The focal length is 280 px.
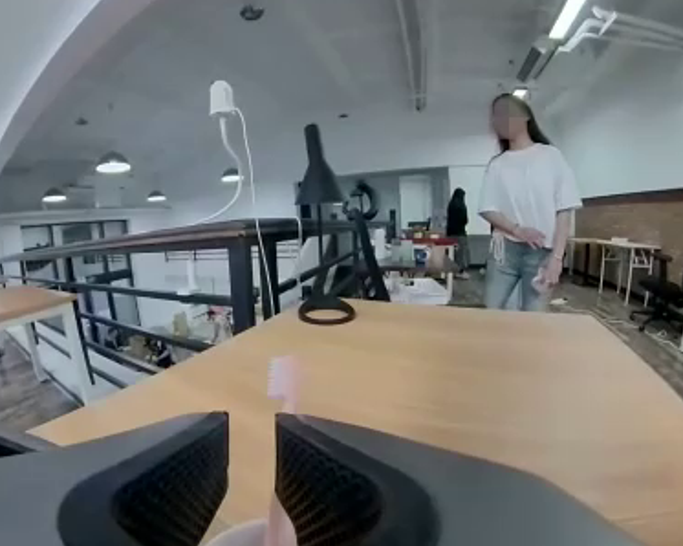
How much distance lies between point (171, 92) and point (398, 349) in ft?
14.611

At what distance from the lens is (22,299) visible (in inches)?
27.64

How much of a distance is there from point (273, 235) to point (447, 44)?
4.181m

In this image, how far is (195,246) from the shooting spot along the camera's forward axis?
74.1 cm

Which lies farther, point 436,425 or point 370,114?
point 370,114

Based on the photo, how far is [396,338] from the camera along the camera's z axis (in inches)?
22.44

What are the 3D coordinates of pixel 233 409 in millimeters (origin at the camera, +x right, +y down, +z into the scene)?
(-130, 179, 315)

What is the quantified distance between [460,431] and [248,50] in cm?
407.8

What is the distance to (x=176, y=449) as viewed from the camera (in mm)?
57

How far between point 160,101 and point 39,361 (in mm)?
3903

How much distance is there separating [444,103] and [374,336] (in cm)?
576.6

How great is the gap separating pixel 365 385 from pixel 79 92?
454.0 cm

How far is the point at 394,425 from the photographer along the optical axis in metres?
0.312

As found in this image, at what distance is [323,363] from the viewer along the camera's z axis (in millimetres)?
456

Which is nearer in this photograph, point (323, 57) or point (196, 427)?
point (196, 427)

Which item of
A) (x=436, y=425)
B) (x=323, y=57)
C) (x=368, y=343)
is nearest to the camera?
(x=436, y=425)

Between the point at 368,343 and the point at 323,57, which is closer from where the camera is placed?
the point at 368,343

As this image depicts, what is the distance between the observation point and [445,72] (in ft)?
12.985

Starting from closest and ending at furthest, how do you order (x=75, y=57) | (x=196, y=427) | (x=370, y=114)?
(x=196, y=427) → (x=75, y=57) → (x=370, y=114)

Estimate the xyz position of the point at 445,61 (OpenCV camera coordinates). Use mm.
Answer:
(1732, -3054, 3639)

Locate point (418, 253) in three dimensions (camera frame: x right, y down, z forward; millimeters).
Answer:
(454, -111, 1685)

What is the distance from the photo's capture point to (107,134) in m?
3.285

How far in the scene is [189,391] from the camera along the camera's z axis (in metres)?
0.339
